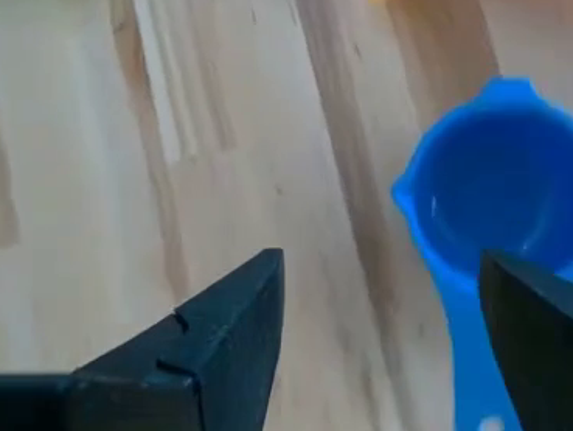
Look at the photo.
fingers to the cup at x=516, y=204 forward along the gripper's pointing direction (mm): 117
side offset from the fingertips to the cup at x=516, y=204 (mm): right by 69
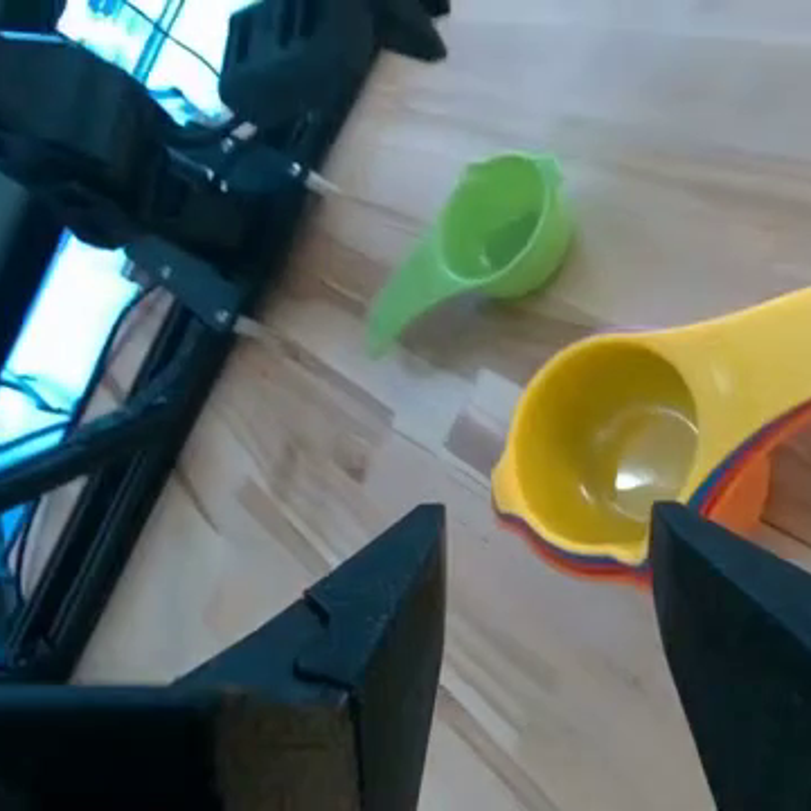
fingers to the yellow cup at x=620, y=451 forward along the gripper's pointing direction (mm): 146
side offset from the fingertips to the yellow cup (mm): right by 37
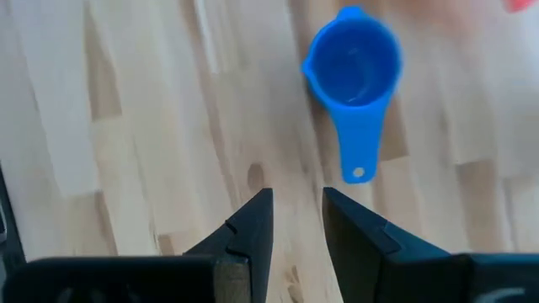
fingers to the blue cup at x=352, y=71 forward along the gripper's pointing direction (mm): 178
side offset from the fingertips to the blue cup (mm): right by 63
